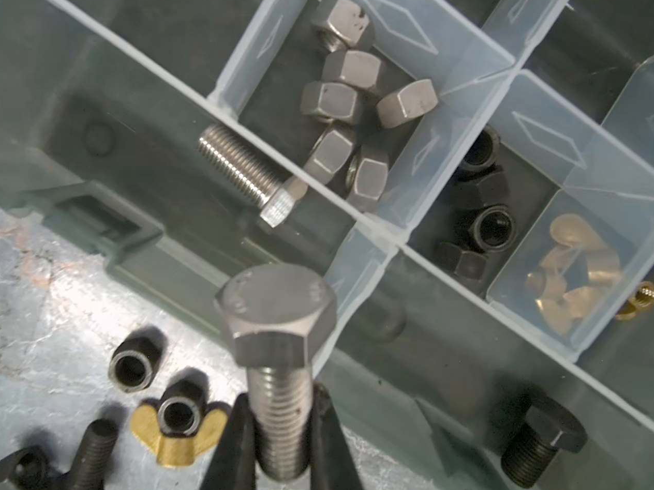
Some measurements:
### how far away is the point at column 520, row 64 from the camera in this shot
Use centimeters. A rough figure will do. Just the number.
12

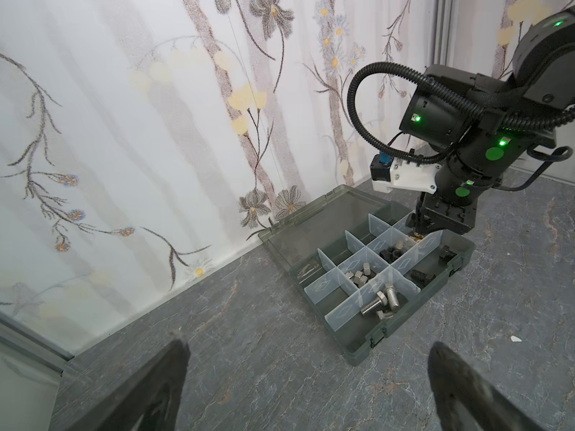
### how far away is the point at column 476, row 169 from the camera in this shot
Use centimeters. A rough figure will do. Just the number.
24

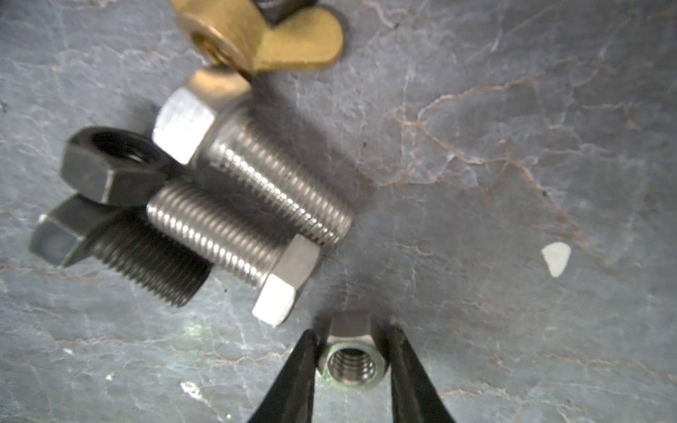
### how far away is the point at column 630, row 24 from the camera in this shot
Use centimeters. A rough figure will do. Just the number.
6

